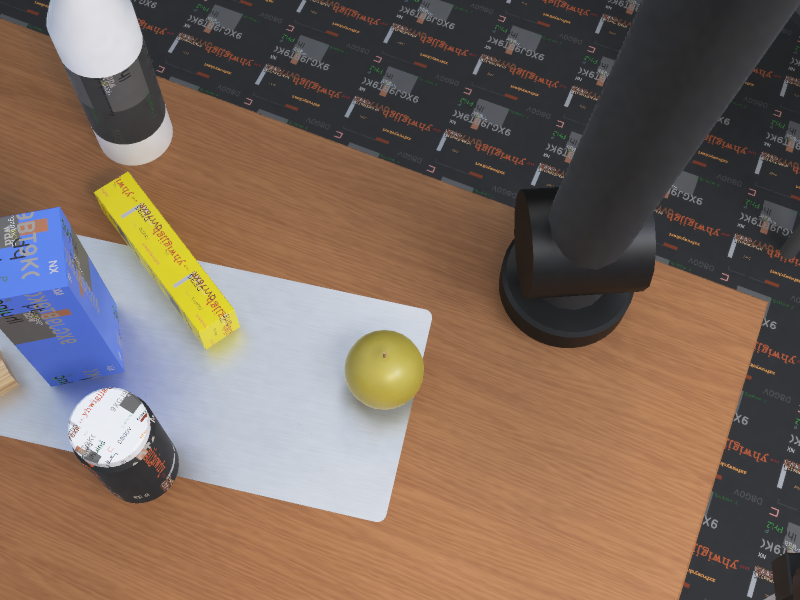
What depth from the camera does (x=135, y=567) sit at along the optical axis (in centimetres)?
91.2

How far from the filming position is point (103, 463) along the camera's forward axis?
814mm

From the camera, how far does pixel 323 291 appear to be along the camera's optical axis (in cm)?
101.9

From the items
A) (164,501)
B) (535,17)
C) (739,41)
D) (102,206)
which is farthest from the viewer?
(535,17)

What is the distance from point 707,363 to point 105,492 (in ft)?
1.864

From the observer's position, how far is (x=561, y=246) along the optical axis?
2.867 ft

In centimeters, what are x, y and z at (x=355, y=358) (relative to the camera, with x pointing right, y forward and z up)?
(-3.9, 93.0, -5.2)

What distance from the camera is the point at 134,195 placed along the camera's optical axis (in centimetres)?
100.9

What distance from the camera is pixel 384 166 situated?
3.535 ft

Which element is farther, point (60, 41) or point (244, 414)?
point (244, 414)

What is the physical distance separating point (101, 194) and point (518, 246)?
1.316 feet

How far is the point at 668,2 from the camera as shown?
53.9 cm

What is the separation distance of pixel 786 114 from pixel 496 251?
116.1 cm

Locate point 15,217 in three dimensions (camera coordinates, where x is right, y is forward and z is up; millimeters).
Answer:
(-302, 827, 65)

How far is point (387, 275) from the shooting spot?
1.028 metres

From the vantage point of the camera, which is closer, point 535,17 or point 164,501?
point 164,501

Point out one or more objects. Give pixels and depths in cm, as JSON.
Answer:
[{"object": "box", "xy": [56, 300], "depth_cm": 82.2}]

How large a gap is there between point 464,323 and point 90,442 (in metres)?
0.368
